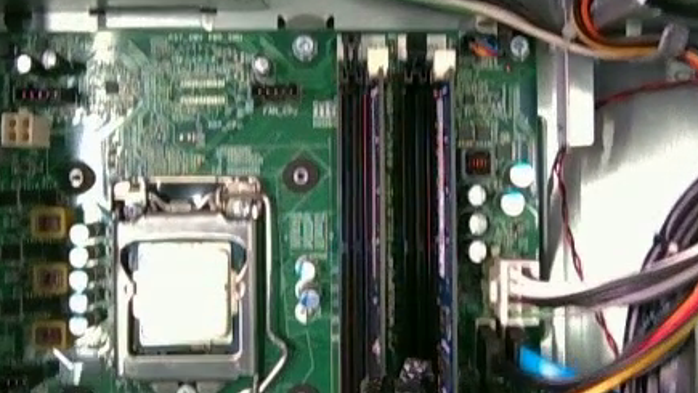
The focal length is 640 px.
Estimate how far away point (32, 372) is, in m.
0.21
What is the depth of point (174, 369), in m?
0.21
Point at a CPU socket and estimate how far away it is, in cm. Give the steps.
Location: (186, 238)
Edge pixels: (191, 177), (191, 380)
Apparent size = 380 − 177 = 203 px
Real size ≈ 6.7 cm
Distance from the camera = focal length × real size ÷ apparent size = 640 × 6.7 ÷ 203 = 21.1 cm
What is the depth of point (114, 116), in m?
0.21
